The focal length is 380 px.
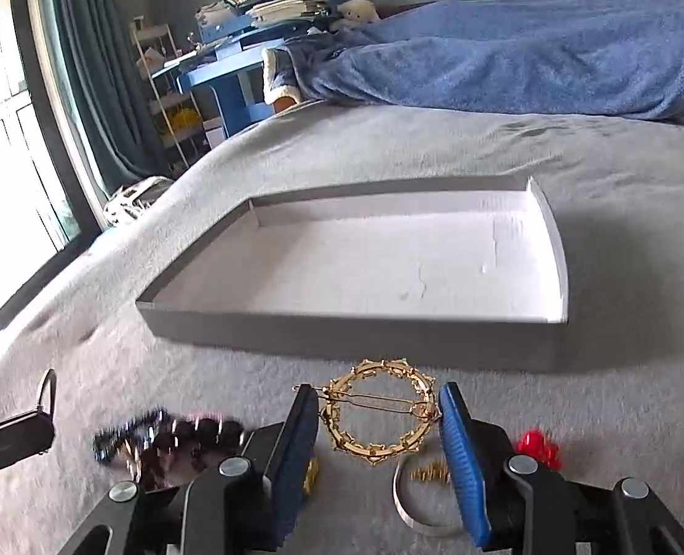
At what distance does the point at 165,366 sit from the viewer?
0.256m

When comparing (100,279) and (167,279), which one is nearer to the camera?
(167,279)

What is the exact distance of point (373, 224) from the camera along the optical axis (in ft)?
1.156

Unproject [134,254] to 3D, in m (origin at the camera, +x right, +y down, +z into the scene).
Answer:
(-0.270, -0.033, 0.439)

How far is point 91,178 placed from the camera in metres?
1.686

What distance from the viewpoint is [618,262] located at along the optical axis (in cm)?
23.4

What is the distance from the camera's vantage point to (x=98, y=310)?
1.172 feet

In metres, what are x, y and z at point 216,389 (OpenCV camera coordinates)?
(-0.080, 0.070, 0.224)

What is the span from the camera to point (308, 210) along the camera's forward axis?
1.271 feet

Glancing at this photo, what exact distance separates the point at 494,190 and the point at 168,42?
2.347 m

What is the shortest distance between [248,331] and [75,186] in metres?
2.133

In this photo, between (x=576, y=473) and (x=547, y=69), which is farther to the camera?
(x=547, y=69)

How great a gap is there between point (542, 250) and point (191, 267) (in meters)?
0.292

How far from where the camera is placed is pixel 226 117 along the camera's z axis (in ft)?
5.980

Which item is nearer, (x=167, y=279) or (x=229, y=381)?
(x=229, y=381)

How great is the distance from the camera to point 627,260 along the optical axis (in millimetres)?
233

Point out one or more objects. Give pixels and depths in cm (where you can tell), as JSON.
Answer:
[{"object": "empty grey box", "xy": [354, 330], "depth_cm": 19.5}, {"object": "silver ring", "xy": [422, 505]}, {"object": "blue blanket", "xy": [534, 61], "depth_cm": 71.7}, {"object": "round gold brooch", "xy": [379, 417], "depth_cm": 18.1}]

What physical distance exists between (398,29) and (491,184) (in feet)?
3.551
